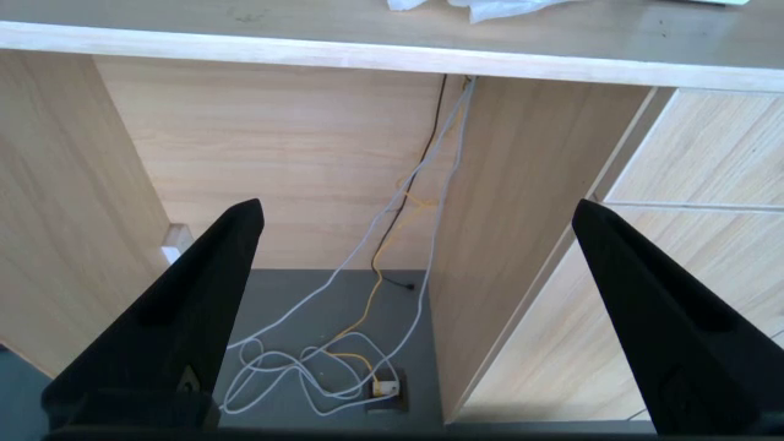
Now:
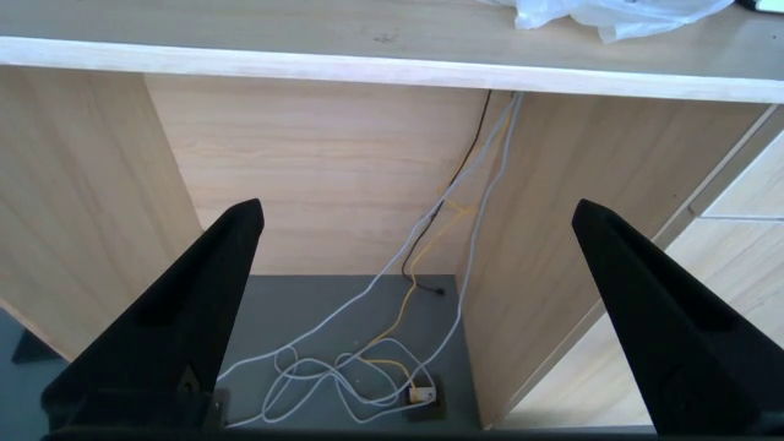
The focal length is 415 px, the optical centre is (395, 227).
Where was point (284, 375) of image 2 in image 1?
[249, 367]
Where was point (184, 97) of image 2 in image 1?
[139, 87]
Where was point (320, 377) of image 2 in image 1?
[284, 370]
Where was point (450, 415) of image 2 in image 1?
[413, 409]
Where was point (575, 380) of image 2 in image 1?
[520, 373]
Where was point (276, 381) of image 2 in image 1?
[239, 373]
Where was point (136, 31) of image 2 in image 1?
out of view
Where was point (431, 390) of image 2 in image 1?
[395, 383]
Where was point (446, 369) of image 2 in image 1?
[410, 363]
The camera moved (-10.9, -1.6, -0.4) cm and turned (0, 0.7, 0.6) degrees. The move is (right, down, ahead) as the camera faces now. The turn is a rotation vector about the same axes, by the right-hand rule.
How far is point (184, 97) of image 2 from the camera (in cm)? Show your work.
In image 1: (139, 87)
Lens distortion: small
With the camera's turn undone = (139, 87) rotated by (0, -0.7, -0.6) degrees = (130, 89)
Disparity in x = 130 - 184 = -54 px
Pixels from centre = 130 - 395 = -265 px
Depth = (focal length * move right - pixels from centre * move ahead) / disparity = (415 * (-10.9) - (-265) * (-0.4)) / (-54) = (-4523.5 - 106) / (-54) = -4629.5 / (-54) = 85.7 cm
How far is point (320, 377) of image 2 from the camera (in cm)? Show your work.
In image 1: (284, 370)
Lens distortion: small
With the camera's turn undone = (284, 370) rotated by (0, -0.7, -0.6) degrees = (280, 372)
Disparity in x = 280 - 320 = -40 px
Pixels from centre = 280 - 395 = -115 px
Depth = (focal length * move right - pixels from centre * move ahead) / disparity = (415 * (-10.9) - (-115) * (-0.4)) / (-40) = (-4523.5 - 46) / (-40) = -4569.5 / (-40) = 114.2 cm
